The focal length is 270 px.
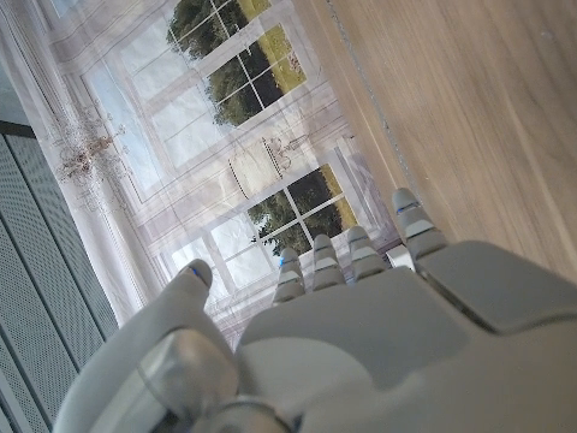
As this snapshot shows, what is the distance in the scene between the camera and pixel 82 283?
1389 millimetres

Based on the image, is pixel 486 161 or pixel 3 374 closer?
pixel 486 161

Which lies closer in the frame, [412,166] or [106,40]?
[412,166]

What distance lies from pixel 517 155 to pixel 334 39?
0.377 m

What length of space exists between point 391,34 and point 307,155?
1.354ft

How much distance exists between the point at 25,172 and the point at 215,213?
144.3cm

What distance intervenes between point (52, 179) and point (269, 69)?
1.609m

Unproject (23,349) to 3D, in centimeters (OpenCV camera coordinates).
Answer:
(-113.8, 52.4, 104.2)

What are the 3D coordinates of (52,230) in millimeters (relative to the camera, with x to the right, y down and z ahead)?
(-1305, 70, 1369)

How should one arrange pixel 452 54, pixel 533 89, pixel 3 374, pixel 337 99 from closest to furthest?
pixel 533 89 < pixel 452 54 < pixel 337 99 < pixel 3 374

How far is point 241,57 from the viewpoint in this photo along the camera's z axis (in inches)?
27.08

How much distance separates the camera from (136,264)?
75.0 cm

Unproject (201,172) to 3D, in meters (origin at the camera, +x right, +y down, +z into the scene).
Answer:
(-0.240, -0.109, 0.714)

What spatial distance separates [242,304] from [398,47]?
62.6cm

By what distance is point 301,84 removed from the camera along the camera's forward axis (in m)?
0.679

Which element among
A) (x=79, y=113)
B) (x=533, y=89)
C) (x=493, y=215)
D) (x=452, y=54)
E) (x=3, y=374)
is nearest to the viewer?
(x=533, y=89)

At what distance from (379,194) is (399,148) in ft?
0.947

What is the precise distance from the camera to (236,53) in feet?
2.260

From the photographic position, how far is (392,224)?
0.689m

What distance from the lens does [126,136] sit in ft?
2.421

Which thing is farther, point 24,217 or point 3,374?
point 24,217

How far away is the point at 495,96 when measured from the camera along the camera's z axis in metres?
0.189

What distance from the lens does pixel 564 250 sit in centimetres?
19.3
